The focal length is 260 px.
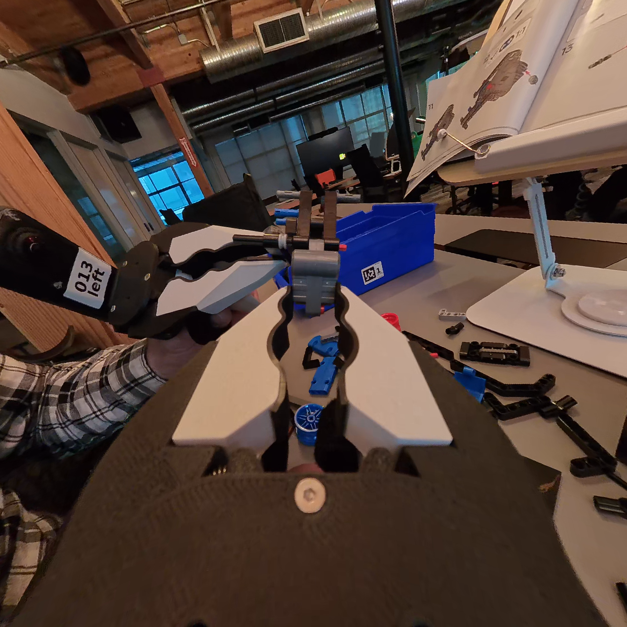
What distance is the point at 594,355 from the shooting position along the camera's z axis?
0.735ft

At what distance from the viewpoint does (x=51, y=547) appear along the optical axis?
0.22 metres

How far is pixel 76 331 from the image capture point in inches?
23.07

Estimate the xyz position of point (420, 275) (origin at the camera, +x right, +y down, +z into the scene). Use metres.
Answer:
(0.189, -0.068, 0.467)

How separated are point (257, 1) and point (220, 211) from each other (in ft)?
16.14

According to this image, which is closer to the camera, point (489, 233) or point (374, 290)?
point (374, 290)

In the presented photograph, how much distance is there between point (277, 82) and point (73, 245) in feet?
20.52

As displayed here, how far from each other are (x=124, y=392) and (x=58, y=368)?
0.14m

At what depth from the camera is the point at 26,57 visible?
2.64 metres

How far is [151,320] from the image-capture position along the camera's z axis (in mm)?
189

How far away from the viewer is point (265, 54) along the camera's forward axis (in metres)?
3.70

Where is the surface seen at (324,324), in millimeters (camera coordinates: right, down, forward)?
(18, 18, 427)

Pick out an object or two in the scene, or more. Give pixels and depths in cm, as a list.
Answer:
- grey table (441, 292): 39.6 cm
- grey-and-black Lego assembly (314, 268): 12.6 cm

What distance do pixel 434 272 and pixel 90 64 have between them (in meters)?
5.85

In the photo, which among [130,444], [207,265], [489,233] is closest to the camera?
[130,444]

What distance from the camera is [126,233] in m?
3.98

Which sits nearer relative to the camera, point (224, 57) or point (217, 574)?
point (217, 574)

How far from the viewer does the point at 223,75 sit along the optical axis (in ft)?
12.57
